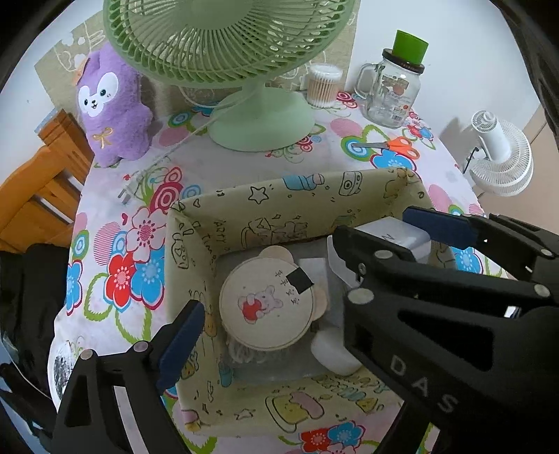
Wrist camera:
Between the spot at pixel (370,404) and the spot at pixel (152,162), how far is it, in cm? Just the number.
38.7
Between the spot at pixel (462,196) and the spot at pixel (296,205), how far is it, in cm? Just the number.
32.5
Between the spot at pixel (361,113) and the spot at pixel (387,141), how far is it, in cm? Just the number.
8.4
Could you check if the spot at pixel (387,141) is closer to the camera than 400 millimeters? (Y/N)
Y.
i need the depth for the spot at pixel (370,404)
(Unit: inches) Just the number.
3.4
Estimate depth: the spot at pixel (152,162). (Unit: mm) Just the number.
277
